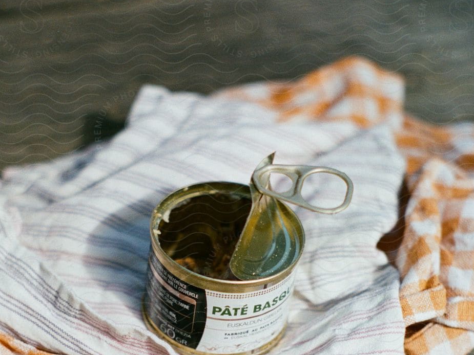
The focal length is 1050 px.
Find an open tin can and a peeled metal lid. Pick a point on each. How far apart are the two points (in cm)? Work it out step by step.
Open tin can: pixel (207, 276), depth: about 48.5 cm
Peeled metal lid: pixel (274, 220), depth: about 47.4 cm
Gap across the image: about 3.9 cm
Depth gap = 48.5 - 47.4 = 1.1 cm
Total distance = sqrt(gap across the image^2 + depth gap^2) = sqrt(3.9^2 + 1.1^2) = 4.1 cm
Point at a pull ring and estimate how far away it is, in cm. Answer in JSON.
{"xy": [297, 184], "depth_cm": 45.6}
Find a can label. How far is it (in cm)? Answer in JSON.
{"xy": [215, 313], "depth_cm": 45.9}
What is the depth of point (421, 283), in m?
0.514
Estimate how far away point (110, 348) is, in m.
0.486
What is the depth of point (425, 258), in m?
0.519
